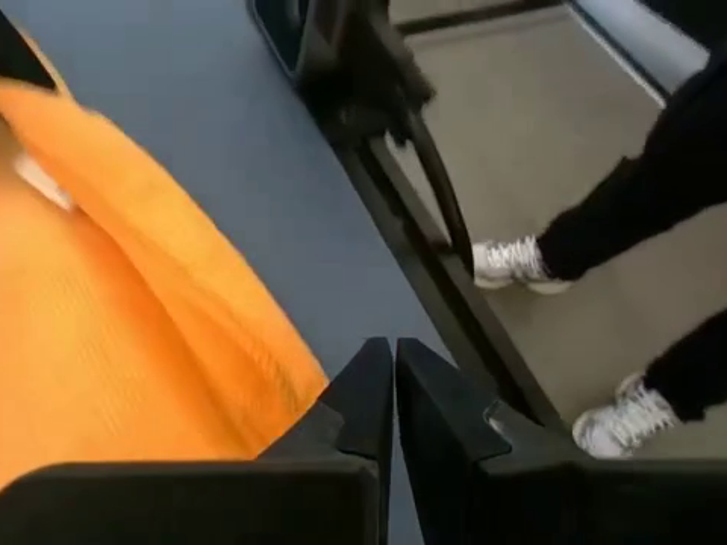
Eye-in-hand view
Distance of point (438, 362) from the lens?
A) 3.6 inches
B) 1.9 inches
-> A
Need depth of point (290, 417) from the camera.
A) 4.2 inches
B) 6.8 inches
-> A
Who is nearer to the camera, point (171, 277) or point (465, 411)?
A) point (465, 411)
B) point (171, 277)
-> A
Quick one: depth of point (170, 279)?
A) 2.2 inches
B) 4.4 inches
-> B
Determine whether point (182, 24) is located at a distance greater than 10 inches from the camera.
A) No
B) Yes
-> A
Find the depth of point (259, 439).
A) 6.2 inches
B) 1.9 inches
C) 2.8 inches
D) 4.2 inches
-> D
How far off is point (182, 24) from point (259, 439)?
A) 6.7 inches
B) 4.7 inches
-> A
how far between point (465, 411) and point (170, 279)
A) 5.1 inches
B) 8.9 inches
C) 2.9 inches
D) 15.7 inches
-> C
